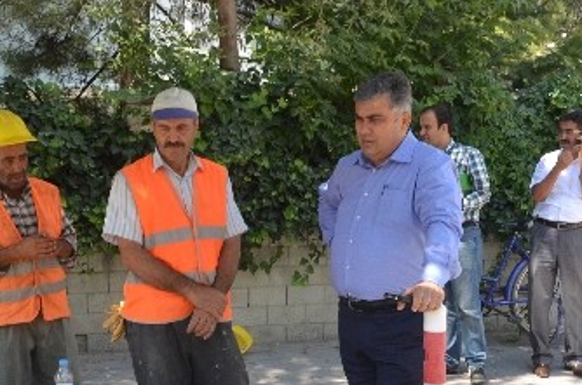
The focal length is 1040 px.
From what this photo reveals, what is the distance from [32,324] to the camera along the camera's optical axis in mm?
5226

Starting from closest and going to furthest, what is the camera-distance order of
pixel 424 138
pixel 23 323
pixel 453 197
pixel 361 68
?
pixel 453 197 → pixel 23 323 → pixel 424 138 → pixel 361 68

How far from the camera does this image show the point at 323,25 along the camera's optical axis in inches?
356

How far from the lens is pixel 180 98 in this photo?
4.68 m

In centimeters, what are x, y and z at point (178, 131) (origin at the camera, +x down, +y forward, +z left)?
(-27, 465, 50)

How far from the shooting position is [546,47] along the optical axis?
1446 centimetres

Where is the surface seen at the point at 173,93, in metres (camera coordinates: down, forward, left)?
(-0.45, 4.70, 0.53)

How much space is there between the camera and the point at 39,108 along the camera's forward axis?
8031 millimetres

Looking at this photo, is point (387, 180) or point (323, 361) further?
point (323, 361)

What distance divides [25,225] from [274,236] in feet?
11.9

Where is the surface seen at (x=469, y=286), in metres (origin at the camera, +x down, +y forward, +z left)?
(0.69, 7.64, -1.29)

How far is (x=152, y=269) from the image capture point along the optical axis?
4.52 m

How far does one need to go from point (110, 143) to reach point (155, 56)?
816 mm

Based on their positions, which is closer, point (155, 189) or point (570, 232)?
point (155, 189)

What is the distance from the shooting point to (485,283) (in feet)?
29.2

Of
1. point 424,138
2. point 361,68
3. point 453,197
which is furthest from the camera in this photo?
point 361,68

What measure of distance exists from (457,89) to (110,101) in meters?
2.92

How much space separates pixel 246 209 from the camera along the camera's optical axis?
8.45 m

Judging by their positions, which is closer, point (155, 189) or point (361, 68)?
point (155, 189)

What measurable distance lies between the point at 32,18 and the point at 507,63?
16.8 feet

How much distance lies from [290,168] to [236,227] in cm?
373

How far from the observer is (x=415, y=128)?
335 inches

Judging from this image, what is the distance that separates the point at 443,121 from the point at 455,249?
3053 mm
